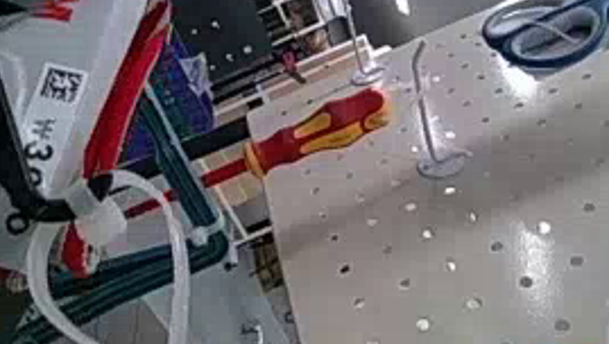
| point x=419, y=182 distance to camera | 35.8 centimeters. |
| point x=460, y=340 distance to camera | 25.8 centimeters. |
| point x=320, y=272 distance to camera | 32.5 centimeters. |
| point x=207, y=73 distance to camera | 314.0 centimeters. |
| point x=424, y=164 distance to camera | 37.1 centimeters. |
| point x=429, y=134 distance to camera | 39.5 centimeters. |
